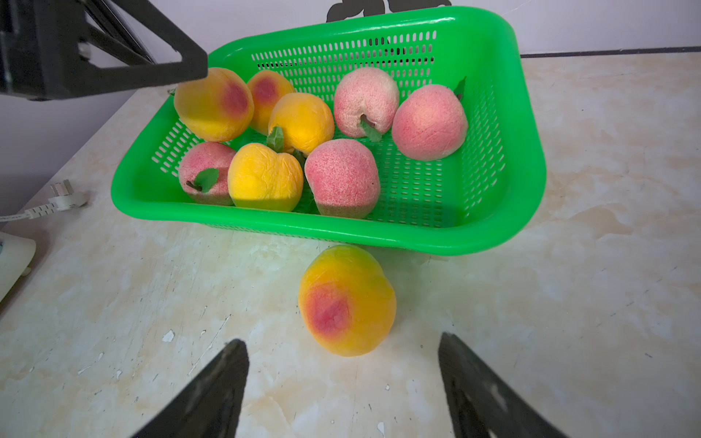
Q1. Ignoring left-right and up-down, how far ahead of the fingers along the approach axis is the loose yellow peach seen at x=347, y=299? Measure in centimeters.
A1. 6.4 cm

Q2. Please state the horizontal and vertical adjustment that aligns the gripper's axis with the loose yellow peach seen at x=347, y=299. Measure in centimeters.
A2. right 0.2 cm, down 3.8 cm

